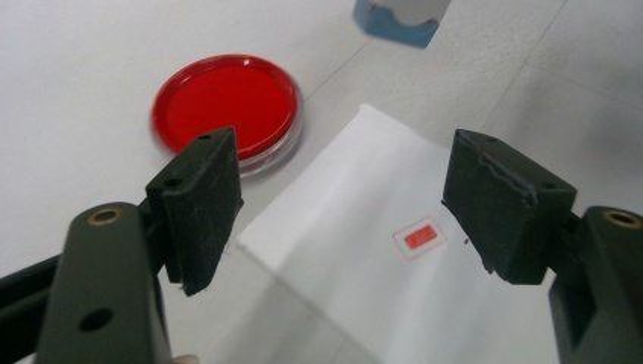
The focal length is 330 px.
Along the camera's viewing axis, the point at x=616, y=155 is 17.4 cm out.
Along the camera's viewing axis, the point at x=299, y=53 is 21.7 cm out.
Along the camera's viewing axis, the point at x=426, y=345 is 12.6 cm out.
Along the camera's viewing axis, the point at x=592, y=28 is 23.3 cm out.
